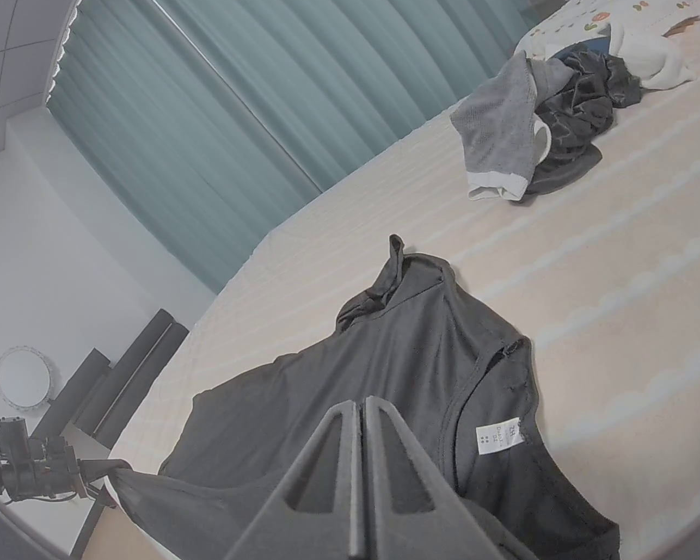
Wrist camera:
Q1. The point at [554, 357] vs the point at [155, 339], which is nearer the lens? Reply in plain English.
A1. Between the point at [155, 339] and the point at [554, 357], the nearer to the camera turns out to be the point at [554, 357].

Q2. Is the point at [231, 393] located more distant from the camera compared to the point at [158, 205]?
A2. No

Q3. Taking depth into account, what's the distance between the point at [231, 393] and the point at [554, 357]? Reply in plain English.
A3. The point at [554, 357] lies at a distance from the point at [231, 393] of about 478 mm.

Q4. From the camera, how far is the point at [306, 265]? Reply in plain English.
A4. From the viewpoint of this photo, the point at [306, 265] is 710 mm away.

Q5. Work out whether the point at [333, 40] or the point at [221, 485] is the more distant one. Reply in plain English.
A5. Of the pair the point at [333, 40] and the point at [221, 485], the one farther out is the point at [333, 40].

